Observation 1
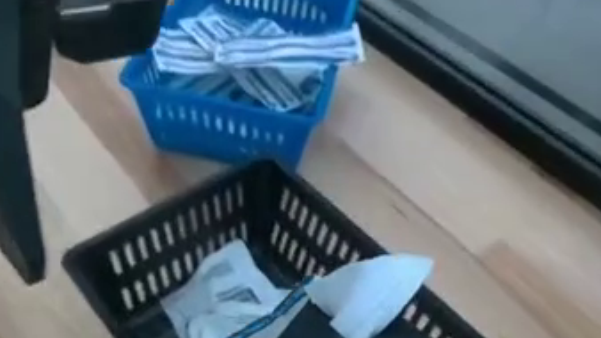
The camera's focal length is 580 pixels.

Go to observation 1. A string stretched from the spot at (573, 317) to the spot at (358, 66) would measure 23.5 cm.
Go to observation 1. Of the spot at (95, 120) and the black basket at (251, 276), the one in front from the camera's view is the black basket at (251, 276).
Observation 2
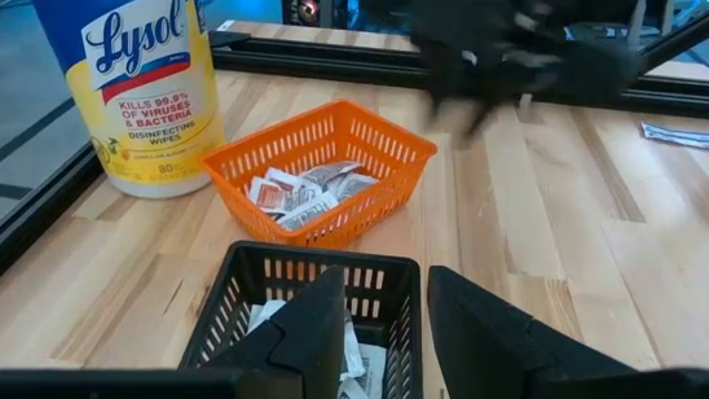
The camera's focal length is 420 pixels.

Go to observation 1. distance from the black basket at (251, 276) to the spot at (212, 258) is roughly 2.2 cm
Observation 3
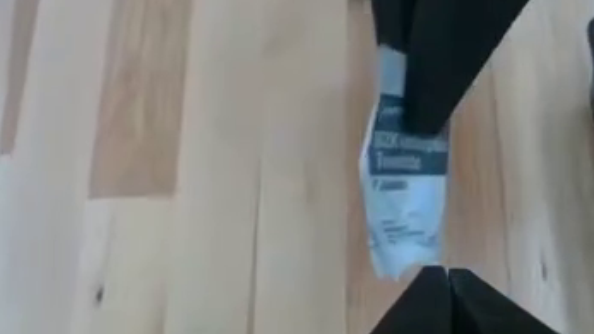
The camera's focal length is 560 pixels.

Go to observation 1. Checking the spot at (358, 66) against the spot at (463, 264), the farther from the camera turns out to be the spot at (358, 66).
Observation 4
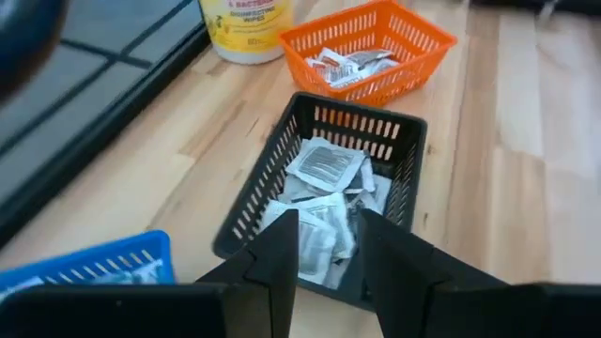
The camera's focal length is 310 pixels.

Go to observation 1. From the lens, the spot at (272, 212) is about 29.0 cm away.
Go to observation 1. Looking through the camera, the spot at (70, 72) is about 40.3 cm away.
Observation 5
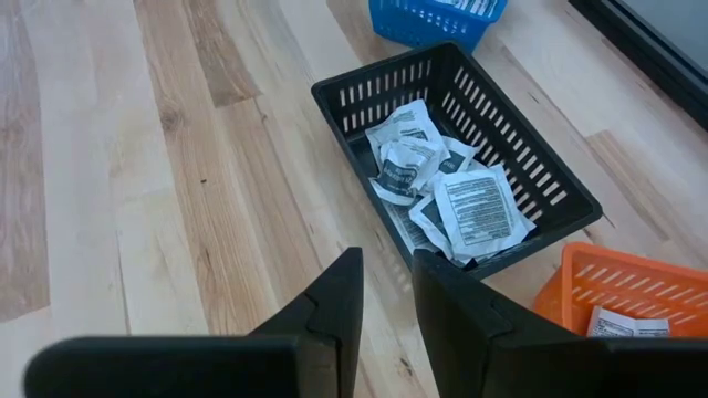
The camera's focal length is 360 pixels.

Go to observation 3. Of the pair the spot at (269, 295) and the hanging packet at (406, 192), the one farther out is the spot at (269, 295).
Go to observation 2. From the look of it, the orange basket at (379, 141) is 38.0 cm from the camera.
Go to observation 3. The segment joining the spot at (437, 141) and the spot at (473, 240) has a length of 12.9 cm.
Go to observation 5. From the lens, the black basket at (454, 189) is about 23.6 cm away.
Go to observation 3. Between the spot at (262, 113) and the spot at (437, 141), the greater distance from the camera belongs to the spot at (262, 113).
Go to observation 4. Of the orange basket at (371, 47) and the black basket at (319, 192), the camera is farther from the orange basket.
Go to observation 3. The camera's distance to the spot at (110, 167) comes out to 30.4 cm.
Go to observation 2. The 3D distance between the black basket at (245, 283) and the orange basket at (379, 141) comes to 18.2 cm.
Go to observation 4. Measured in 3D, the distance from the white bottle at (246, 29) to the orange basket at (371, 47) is 16.0 cm.
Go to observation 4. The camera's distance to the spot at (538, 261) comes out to 23.2 cm.
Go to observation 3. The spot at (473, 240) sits 25.1 cm from the camera.
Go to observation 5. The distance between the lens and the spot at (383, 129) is 26.8 cm.
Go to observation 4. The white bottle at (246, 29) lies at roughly 34.5 cm from the camera.
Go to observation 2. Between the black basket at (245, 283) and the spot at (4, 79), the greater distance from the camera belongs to the spot at (4, 79).
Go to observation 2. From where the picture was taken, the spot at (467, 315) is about 7.9 cm away.
